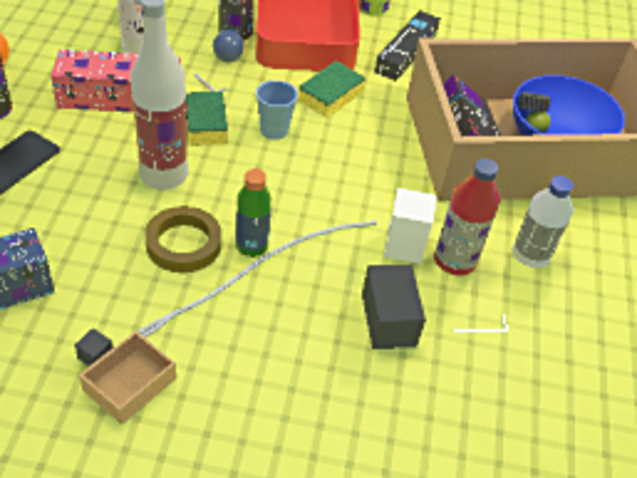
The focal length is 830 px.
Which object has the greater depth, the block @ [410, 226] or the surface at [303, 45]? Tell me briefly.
Farther: the surface at [303, 45]
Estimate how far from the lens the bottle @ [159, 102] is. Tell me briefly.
Depth: 1.17 m.
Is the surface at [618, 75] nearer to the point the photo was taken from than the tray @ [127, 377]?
No
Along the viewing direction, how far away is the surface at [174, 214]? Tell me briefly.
1.23 m.
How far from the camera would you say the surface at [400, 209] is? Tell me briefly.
1.19 m from the camera.
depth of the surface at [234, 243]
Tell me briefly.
About 1.23 m.
